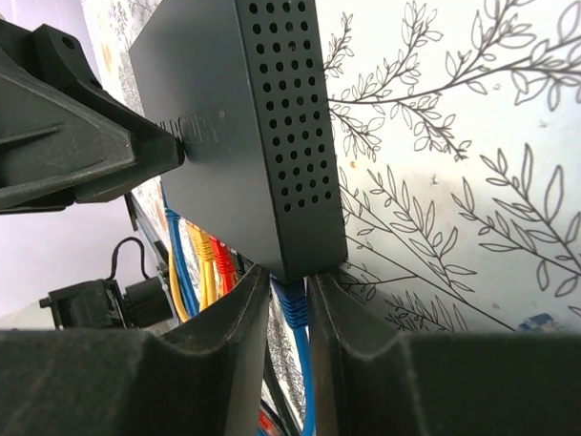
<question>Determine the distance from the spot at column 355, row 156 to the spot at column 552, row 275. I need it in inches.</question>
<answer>2.3in</answer>
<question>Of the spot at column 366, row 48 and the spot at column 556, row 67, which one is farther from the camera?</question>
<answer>the spot at column 366, row 48</answer>
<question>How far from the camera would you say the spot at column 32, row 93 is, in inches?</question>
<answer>6.2in</answer>
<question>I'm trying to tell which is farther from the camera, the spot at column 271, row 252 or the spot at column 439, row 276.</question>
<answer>the spot at column 271, row 252</answer>
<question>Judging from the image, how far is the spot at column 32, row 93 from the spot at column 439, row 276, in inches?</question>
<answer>6.8in</answer>
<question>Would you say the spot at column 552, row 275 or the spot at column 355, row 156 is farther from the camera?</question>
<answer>the spot at column 355, row 156</answer>
